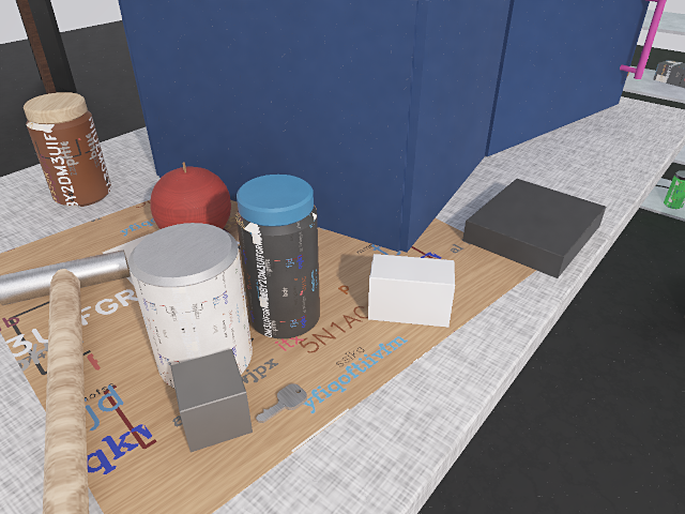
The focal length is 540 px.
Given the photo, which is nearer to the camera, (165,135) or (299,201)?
(299,201)

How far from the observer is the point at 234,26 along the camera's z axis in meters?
0.52

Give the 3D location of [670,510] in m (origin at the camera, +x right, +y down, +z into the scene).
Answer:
(0.701, 0.541, 1.154)

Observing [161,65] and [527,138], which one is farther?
[527,138]

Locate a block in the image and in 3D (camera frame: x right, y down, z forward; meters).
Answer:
(211, 399), at (-0.085, 0.093, 0.350)

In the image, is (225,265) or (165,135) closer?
(225,265)

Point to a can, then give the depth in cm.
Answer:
[192,295], 35.2 cm

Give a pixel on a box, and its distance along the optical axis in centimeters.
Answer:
(534, 226), 55.1 centimeters

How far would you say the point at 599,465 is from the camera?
4.072 ft

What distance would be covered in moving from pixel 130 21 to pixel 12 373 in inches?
14.94

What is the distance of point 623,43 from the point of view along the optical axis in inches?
32.42

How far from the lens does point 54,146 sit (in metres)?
0.58

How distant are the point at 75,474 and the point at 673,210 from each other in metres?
2.37

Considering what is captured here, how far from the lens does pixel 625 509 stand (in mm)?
1156

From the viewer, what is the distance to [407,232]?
0.55 m

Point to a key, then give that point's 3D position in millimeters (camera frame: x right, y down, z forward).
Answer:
(285, 401), at (-42, 106, 399)

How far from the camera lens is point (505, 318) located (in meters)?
0.48

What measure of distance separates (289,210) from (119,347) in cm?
19.5

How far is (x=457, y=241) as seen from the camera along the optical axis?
22.70 inches

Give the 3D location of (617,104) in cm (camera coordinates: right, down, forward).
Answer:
(45.9, -25.5, 90.3)

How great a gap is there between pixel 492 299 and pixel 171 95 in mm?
412
